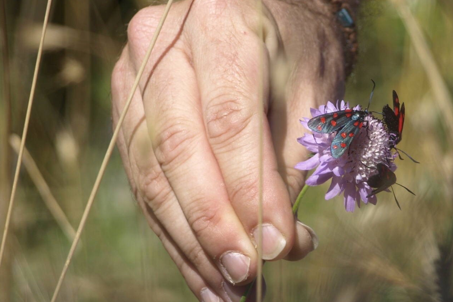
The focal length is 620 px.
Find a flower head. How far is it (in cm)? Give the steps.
Pixel: (350, 160)
Endpoints: (328, 102), (365, 203)
Apparent size = sqrt((365 - 328)^2 + (203 - 102)^2) = 108 px
Actual size: about 3.1 cm
Distance = focal length * actual size / apparent size = 620 * 3.1 / 108 = 17.8 cm
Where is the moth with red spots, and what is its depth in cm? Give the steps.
Pixel: (341, 126)
Endpoints: (319, 132), (375, 85)
Apparent size = sqrt((375 - 319)^2 + (132 - 85)^2) = 73 px
Actual size: about 2.0 cm
Distance = focal length * actual size / apparent size = 620 * 2.0 / 73 = 17.0 cm
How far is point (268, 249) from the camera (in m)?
0.187
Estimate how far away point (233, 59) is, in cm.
20.1
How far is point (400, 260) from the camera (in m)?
0.228
